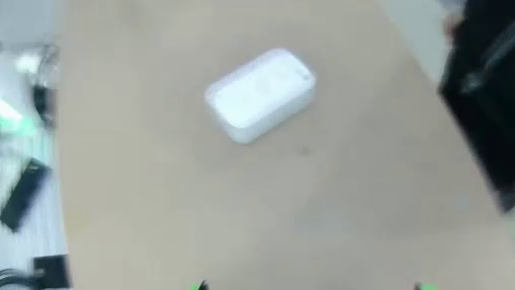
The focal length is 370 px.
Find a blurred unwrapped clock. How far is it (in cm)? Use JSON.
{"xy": [260, 93], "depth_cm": 46.7}
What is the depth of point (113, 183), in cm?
46.6
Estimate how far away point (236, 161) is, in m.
0.48
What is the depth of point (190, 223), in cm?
45.2
